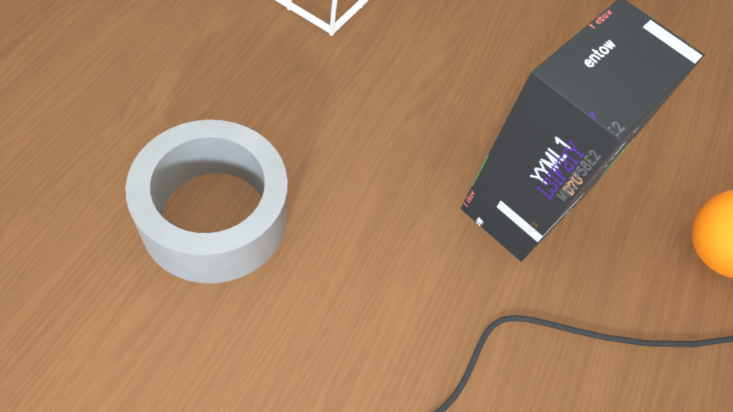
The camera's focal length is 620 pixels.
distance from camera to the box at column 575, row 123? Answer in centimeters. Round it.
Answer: 35 cm
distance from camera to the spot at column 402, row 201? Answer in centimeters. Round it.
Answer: 49 cm
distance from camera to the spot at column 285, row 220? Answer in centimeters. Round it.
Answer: 45 cm
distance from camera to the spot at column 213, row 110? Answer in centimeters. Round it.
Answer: 51 cm
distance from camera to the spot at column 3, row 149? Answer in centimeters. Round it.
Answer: 47 cm
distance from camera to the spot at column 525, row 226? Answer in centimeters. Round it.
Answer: 44 cm
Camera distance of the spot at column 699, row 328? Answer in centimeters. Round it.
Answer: 47 cm
